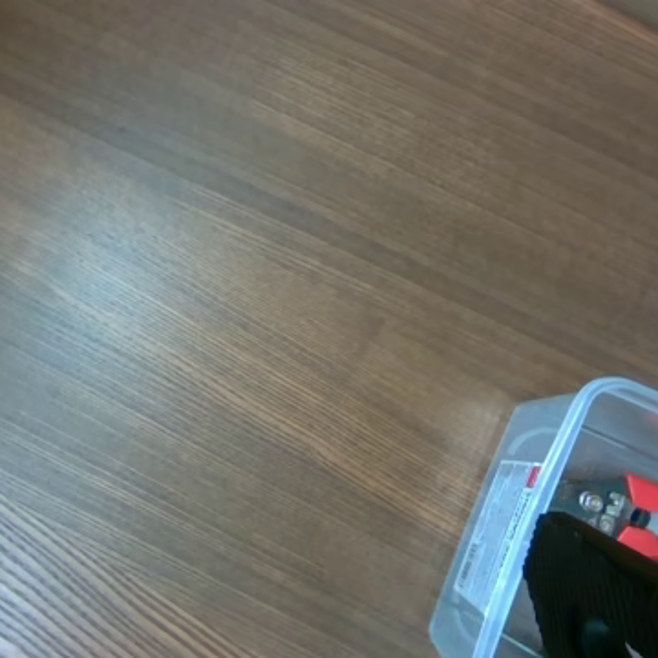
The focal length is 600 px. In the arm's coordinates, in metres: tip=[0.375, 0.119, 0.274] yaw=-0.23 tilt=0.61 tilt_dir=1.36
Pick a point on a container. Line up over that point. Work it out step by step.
Container: at (578, 421)
Where the gripper would land: (254, 451)
Offset right in the picture ≈ 0.156 m
Offset up in the picture ≈ 0.021 m
Picture right, in the arm's axes = (cos(yaw), sin(yaw)) = (cos(-0.23), sin(-0.23)) = (0.974, -0.228)
Picture up, in the arm's axes = (-sin(yaw), cos(yaw)) = (0.228, 0.974)
Move = offset right × picture right + offset up × picture up = 0.156 × (0.974, -0.228) + 0.021 × (0.228, 0.974) = (0.157, -0.015) m
New position = tip + move = (0.375, 0.119) + (0.157, -0.015) = (0.532, 0.104) m
Distance to move = √(0.157² + (-0.015)²) = 0.158 m
Lined up before the move (within 0.02 m)? 0.158 ≥ 0.02, so no
